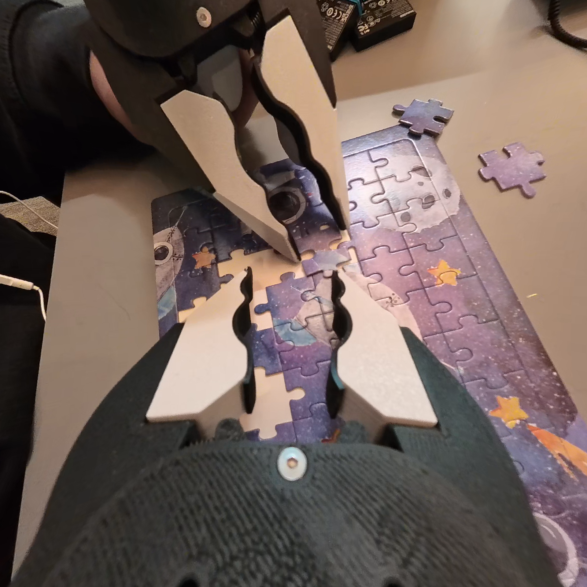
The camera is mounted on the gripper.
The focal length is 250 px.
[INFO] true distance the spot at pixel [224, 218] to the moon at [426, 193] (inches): 5.5
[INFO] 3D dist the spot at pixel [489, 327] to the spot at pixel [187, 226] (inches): 8.1
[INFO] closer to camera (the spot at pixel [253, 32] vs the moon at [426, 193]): spot at pixel [253, 32]
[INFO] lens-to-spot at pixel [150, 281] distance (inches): 7.0
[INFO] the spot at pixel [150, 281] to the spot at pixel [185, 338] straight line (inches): 4.5
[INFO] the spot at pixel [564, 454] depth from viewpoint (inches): 4.6
